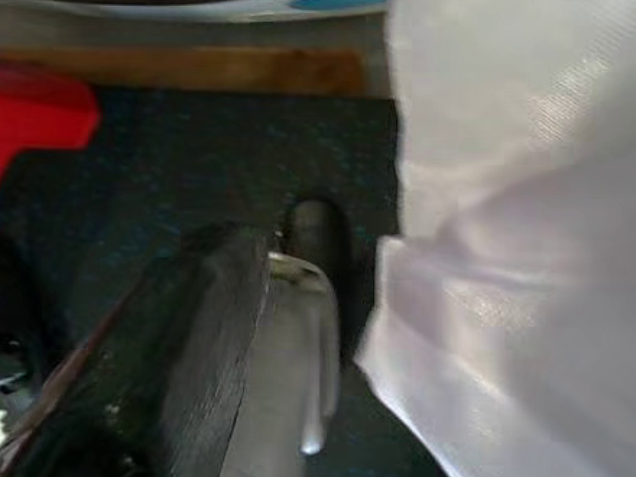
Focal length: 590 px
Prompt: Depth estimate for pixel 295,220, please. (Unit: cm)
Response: 63.0 centimetres.

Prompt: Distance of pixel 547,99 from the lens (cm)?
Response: 11.8 centimetres.

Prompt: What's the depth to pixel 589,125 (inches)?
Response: 4.2 inches.

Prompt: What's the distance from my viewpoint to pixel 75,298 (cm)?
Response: 67.3 centimetres.

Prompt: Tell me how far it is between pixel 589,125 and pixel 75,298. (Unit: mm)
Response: 656 millimetres.

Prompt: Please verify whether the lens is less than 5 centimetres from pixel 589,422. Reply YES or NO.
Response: NO.

